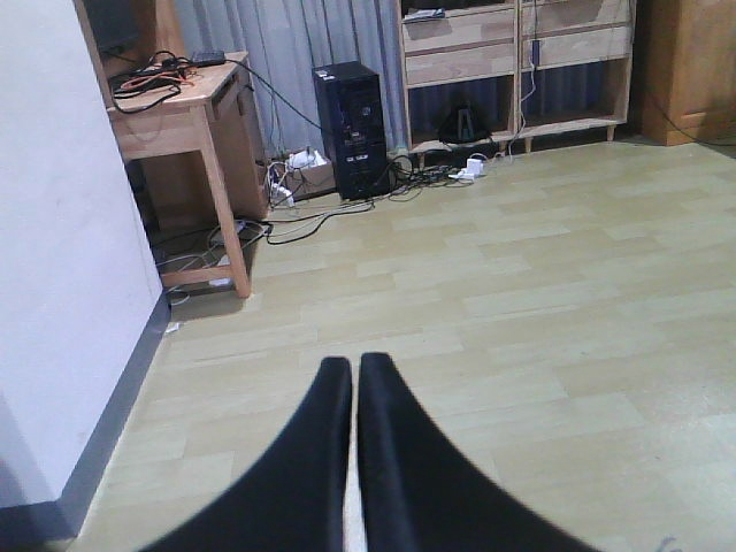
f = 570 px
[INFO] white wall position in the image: (56, 229)
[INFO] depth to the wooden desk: 1.79 meters.
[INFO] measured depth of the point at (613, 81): 3.12 meters.
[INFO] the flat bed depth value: No flat bed visible.
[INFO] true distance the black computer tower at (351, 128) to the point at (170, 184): 0.89 meters.
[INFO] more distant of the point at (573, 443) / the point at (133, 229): The point at (133, 229).
